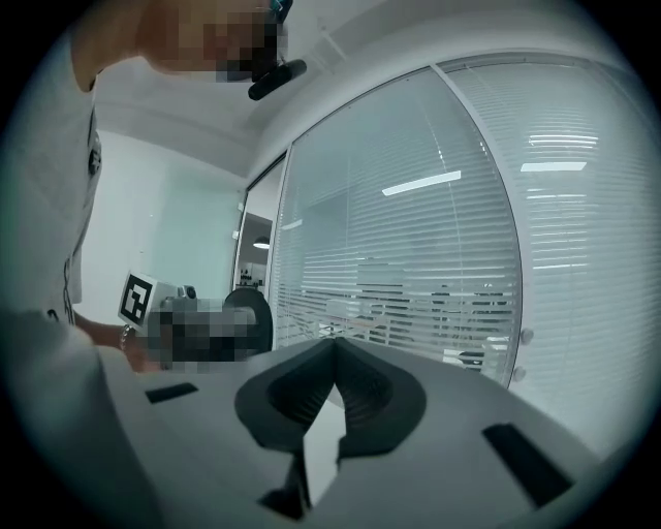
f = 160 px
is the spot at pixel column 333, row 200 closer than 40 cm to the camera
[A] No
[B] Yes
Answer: A
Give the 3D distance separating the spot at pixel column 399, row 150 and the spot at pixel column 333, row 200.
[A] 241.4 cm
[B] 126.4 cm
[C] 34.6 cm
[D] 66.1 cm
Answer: C
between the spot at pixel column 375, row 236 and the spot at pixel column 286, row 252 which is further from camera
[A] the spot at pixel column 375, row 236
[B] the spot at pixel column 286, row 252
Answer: B
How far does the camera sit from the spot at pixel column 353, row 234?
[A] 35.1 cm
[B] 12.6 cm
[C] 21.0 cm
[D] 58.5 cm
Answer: D
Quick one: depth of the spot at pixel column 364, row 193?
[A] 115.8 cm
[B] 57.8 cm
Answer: B
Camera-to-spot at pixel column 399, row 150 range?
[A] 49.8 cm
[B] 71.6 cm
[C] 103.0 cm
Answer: A
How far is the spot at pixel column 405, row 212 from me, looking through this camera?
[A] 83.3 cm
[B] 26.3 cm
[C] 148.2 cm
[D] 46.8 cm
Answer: D
